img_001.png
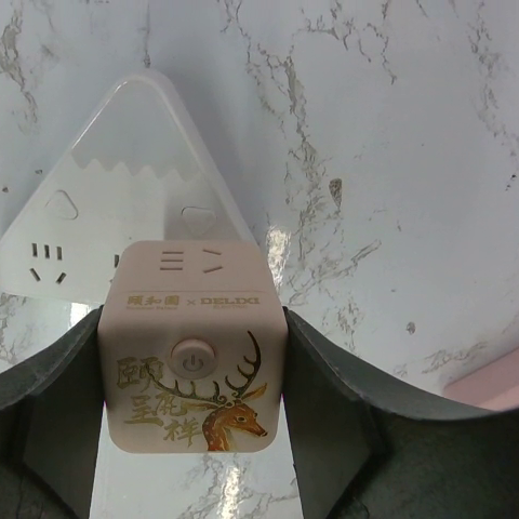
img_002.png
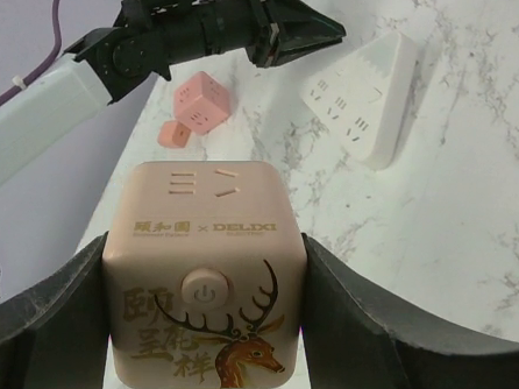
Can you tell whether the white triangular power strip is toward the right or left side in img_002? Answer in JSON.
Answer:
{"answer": "right"}
